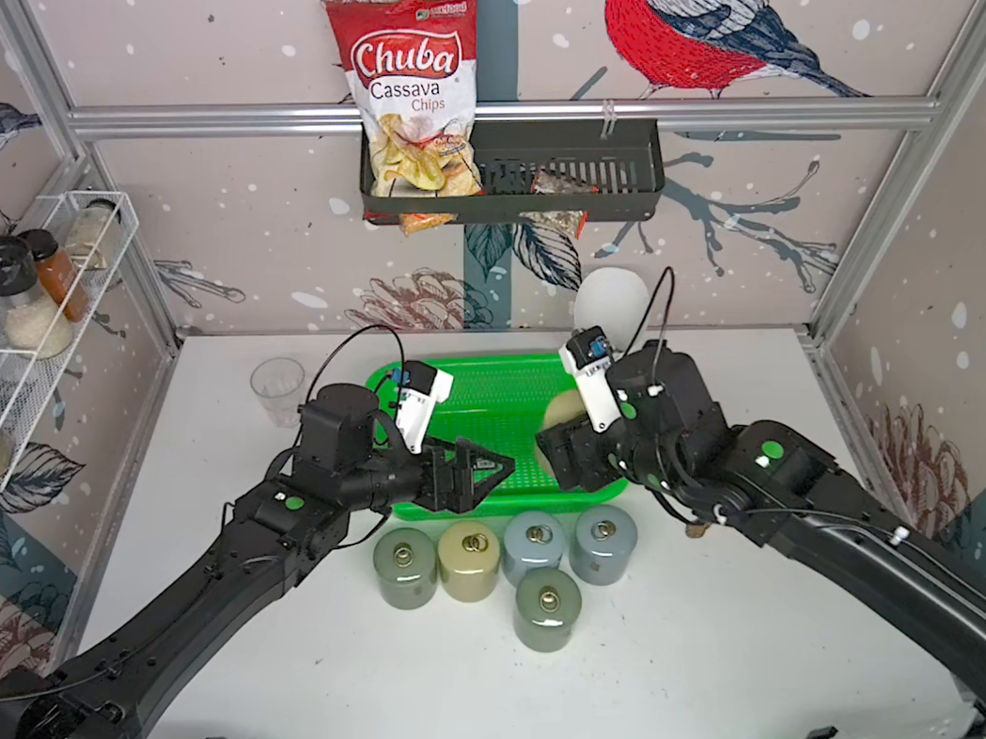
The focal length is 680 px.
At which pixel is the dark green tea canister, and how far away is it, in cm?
(405, 558), 84.7 cm
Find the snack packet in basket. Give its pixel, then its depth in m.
(544, 182), 0.925 m
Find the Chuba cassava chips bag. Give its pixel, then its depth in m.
(424, 142), 0.880 m
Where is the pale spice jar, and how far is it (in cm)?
(90, 239), 85.1 cm
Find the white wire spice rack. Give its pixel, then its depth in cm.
(87, 235), 85.4 cm
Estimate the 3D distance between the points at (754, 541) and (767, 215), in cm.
78.7
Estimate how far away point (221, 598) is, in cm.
50.0
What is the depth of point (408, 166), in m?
0.872
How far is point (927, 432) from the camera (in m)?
1.001
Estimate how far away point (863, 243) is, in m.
1.109
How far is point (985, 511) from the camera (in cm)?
89.5
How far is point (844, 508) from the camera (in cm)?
47.0
